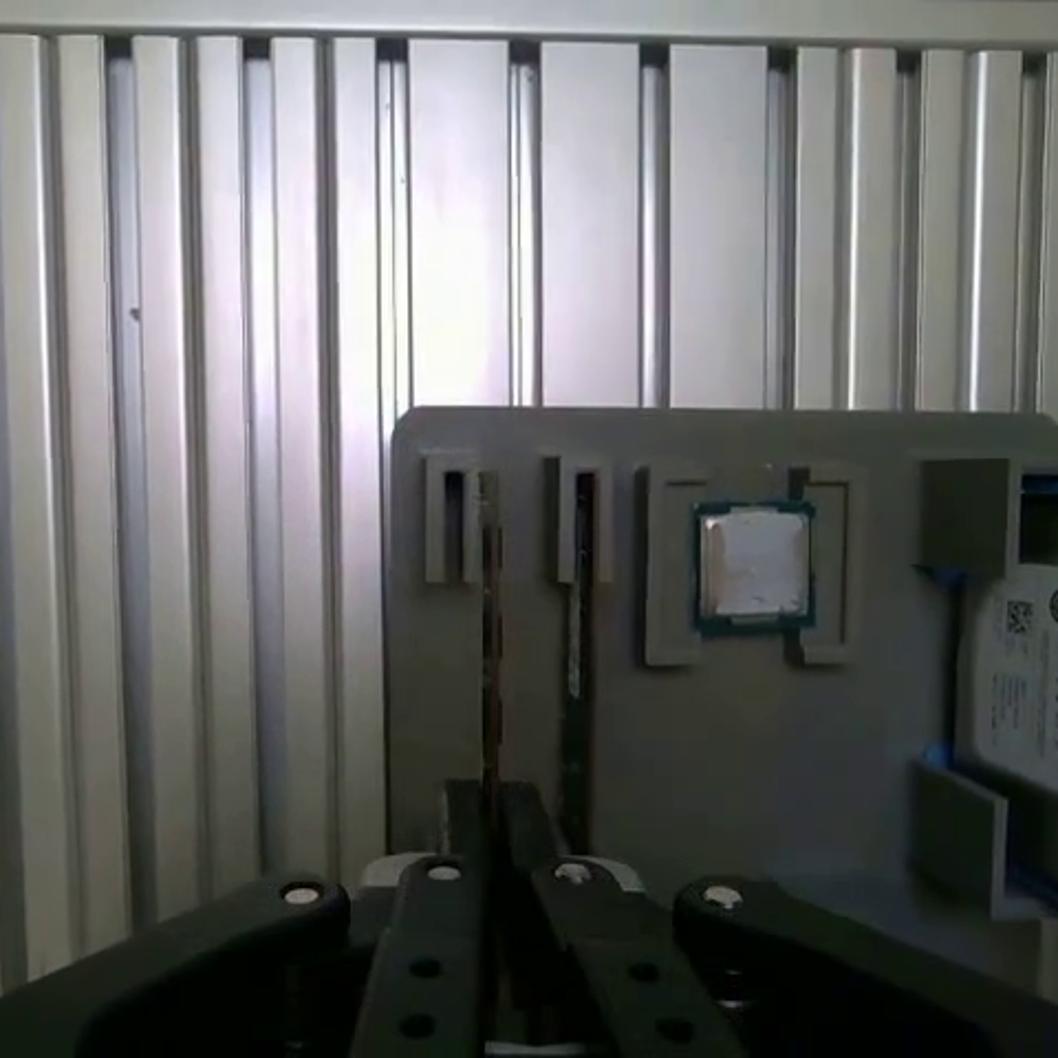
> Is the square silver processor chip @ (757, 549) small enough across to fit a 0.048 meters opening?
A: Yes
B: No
A
